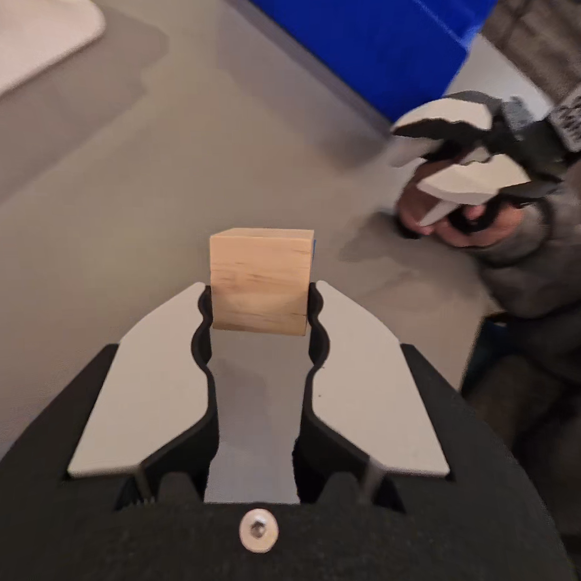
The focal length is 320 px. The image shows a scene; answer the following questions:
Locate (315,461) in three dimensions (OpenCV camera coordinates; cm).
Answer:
(0.5, 4.0, 7.2)

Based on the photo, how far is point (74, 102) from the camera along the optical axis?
0.870ft

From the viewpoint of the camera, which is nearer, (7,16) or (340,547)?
(340,547)

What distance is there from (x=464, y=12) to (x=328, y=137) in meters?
0.285

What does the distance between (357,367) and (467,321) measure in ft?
1.100

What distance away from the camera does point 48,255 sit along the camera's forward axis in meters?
0.221

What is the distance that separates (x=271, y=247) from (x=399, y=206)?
0.251m

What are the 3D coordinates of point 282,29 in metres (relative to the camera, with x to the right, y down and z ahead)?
(-0.013, -0.302, 0.395)

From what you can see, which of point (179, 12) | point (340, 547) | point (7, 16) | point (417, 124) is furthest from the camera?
point (179, 12)

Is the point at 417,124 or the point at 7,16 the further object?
the point at 7,16

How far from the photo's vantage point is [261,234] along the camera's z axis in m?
0.127

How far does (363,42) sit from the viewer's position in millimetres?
363

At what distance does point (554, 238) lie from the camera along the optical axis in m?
0.359

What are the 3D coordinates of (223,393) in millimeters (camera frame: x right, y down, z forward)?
(-53, 82, 240)

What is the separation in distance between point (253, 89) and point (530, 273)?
1.195 feet

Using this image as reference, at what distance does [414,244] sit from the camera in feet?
1.224

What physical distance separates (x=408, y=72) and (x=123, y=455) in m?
0.430

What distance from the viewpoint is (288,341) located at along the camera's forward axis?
10.87 inches

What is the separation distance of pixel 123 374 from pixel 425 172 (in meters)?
0.311

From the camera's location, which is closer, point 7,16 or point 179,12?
point 7,16

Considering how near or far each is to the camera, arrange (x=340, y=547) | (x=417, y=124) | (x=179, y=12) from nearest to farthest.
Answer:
(x=340, y=547)
(x=417, y=124)
(x=179, y=12)

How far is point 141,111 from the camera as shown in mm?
288

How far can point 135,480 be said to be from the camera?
5.6 cm
